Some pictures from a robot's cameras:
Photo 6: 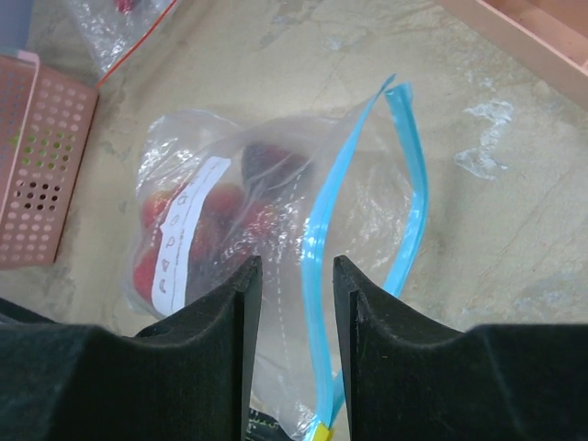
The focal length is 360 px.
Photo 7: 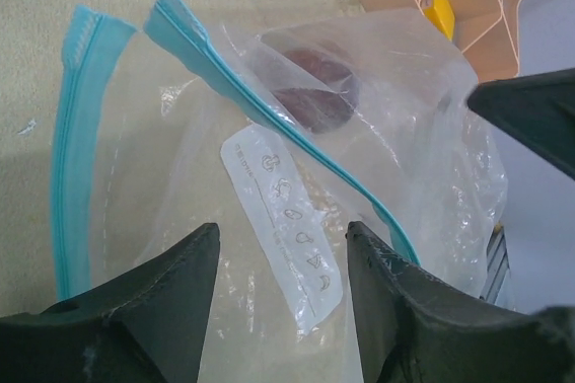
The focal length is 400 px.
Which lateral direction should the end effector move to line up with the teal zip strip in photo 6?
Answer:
Right.
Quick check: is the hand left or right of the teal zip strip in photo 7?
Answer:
Right.
